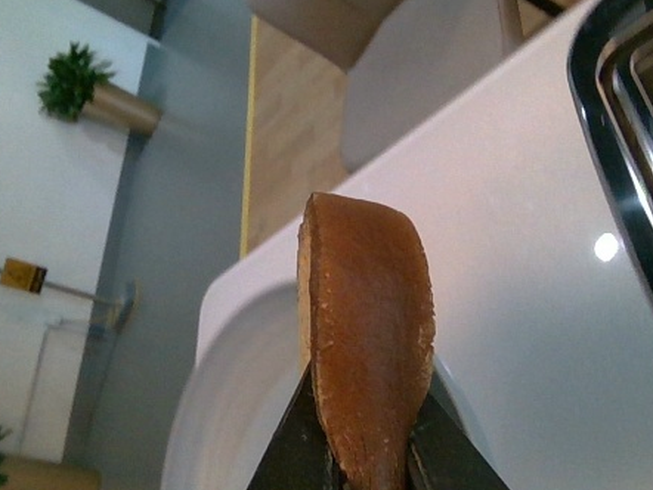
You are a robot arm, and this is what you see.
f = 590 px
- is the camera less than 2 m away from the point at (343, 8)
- yep
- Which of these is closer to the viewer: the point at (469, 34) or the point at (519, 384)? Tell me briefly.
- The point at (519, 384) is nearer.
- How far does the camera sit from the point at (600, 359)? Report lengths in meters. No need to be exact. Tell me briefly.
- I'd say 0.45 m.
